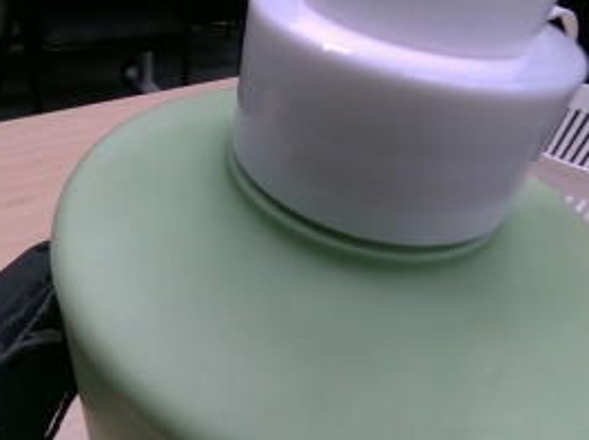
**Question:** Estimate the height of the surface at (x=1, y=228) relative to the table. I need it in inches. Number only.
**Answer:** 0.0

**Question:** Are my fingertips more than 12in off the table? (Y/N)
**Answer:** N

